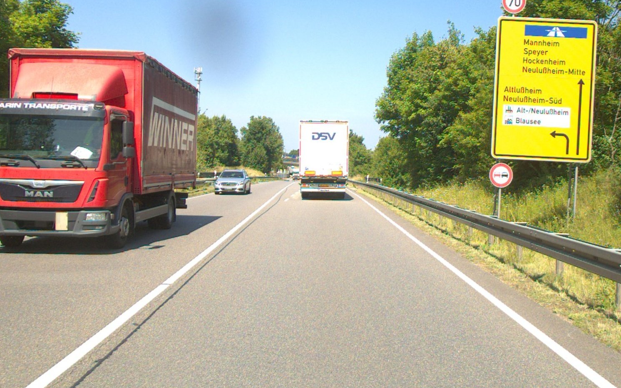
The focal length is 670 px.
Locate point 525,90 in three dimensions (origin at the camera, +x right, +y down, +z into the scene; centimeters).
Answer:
(543, -249, 1670)

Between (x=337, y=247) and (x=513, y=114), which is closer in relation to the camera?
(x=337, y=247)

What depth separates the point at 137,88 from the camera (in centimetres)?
1379

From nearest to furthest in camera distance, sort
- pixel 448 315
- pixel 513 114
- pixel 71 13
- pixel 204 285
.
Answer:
1. pixel 448 315
2. pixel 204 285
3. pixel 513 114
4. pixel 71 13

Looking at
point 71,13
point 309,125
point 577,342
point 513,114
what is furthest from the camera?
point 309,125

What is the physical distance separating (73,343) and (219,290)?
277cm

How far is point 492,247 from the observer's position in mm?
13339

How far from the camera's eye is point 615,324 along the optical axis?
659 centimetres

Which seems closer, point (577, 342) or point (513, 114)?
point (577, 342)

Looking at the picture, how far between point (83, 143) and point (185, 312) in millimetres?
7771

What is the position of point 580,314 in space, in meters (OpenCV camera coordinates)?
(2.87, 1.22, 7.07)

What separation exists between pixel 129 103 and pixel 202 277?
17.2ft

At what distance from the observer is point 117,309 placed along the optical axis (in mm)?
7390

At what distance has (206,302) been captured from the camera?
25.8 ft

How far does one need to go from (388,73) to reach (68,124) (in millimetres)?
40582

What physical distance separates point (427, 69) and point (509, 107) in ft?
95.9

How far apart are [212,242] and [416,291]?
6.41 metres

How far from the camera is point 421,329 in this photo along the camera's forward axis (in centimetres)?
652

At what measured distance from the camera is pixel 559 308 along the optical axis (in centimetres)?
754

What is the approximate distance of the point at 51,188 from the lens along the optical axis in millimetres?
12504

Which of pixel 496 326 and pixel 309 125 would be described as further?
pixel 309 125

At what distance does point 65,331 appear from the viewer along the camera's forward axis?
6.35 meters

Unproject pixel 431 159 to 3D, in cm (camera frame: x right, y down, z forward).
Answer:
(820, -222, 4527)
